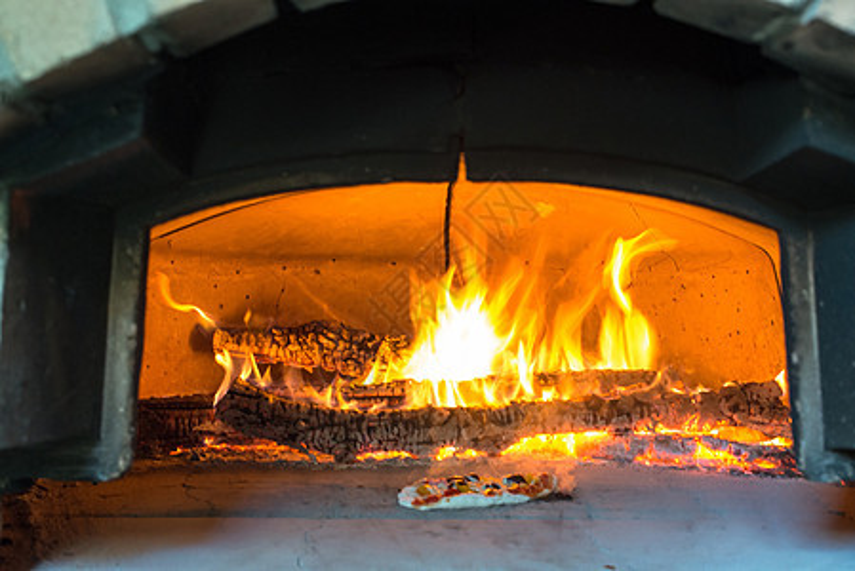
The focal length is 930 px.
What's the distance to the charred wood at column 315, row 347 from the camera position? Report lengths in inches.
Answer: 48
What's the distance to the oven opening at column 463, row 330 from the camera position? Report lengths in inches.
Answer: 48
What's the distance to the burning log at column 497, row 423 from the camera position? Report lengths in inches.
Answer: 43
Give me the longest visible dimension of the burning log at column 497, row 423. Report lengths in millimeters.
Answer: 660
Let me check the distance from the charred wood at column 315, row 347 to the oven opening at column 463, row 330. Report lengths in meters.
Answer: 0.20
